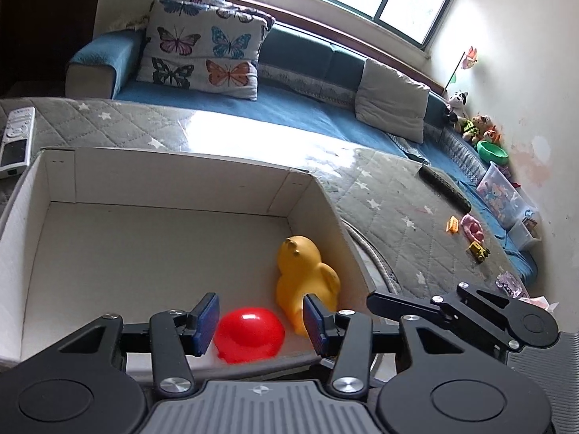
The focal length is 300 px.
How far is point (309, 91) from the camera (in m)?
1.722
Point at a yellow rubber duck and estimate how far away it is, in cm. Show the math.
Position in the image: (306, 271)
Edge pixels: (276, 303), (327, 265)
Size in the image = sqrt((327 - 276)**2 + (303 - 265)**2) = 64 px
Actual size ~ 5.7 cm
Depth = focal length * actual size / size in the image = 300 * 5.7 / 64 = 26.7 cm
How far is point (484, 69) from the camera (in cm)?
168.9
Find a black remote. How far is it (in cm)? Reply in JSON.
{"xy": [445, 187], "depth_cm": 60.2}
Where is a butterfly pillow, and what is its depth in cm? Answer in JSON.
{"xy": [200, 54], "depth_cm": 126.0}
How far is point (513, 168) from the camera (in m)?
1.572
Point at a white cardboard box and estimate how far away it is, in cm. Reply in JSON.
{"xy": [60, 183], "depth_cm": 23.4}
